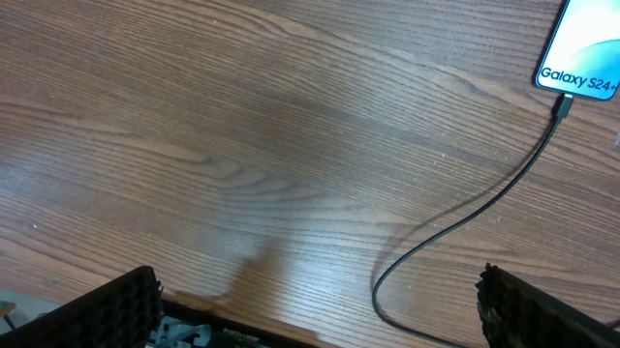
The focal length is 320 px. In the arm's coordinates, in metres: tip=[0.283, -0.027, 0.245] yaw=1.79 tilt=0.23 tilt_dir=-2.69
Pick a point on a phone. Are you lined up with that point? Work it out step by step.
Phone: at (579, 64)
Going straight down, the gripper lands at: (323, 151)
Offset right in the image ≈ 0.241 m
Offset up in the image ≈ 0.090 m
Image right, in the arm's axes = (cos(yaw), sin(yaw)) = (cos(1.79), sin(1.79)) = (-0.217, 0.976)
Image up, in the arm's axes = (-sin(yaw), cos(yaw)) = (-0.976, -0.217)
Move = offset right × image right + offset up × image up = 0.241 × (-0.217, 0.976) + 0.090 × (-0.976, -0.217) = (-0.140, 0.216) m
New position = tip + move = (0.283, -0.027) + (-0.140, 0.216) = (0.143, 0.189) m
Length of the move = √((-0.140)² + 0.216²) = 0.257 m
Lined up (within 0.02 m)? 0.257 ≥ 0.02, so no
